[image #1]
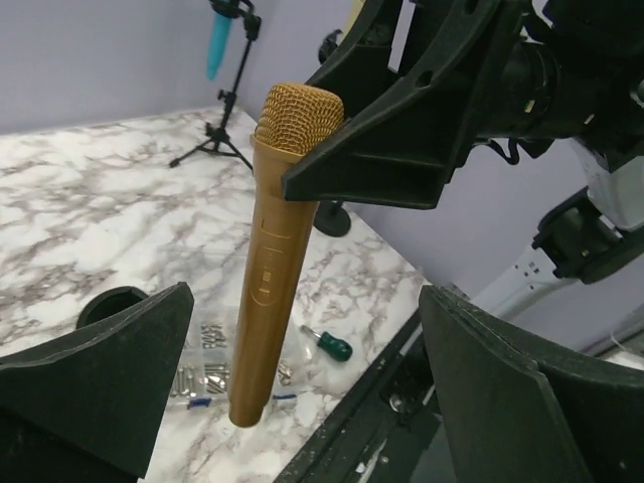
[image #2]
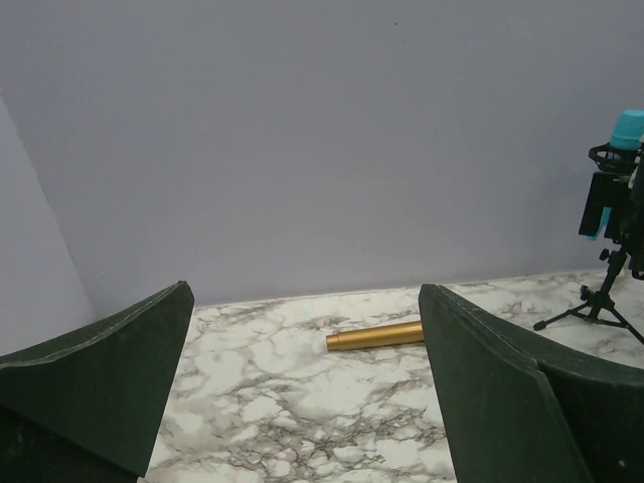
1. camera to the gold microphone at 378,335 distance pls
Roughly 682 mm from the viewpoint.
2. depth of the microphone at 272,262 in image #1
Approximately 226 mm.
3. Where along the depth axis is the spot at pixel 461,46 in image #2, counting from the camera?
612 mm, roughly.
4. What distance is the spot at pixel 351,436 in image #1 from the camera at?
That's 595 mm.
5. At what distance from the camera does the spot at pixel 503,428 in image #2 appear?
It's 83 mm away.
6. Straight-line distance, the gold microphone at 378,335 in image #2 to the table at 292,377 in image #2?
roughly 164 mm
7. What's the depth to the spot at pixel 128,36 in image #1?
Roughly 716 mm from the viewpoint.
